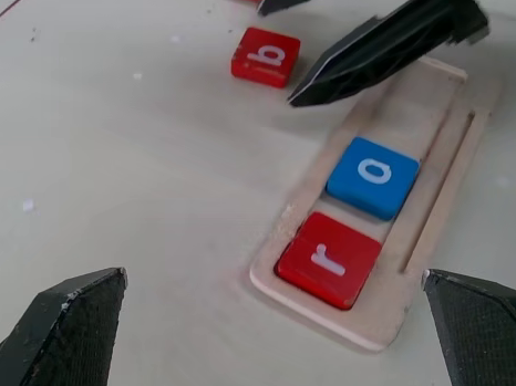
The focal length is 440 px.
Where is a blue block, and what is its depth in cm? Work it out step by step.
Position in the image: (372, 178)
Endpoints: (339, 162), (406, 193)
Apparent size = sqrt((406 - 339)^2 + (193 - 162)^2) = 74 px
Real size: about 3.1 cm
Depth = focal length * real size / apparent size = 440 * 3.1 / 74 = 18.4 cm
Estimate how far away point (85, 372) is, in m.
0.077
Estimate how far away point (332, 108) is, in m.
0.224
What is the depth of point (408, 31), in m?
0.183
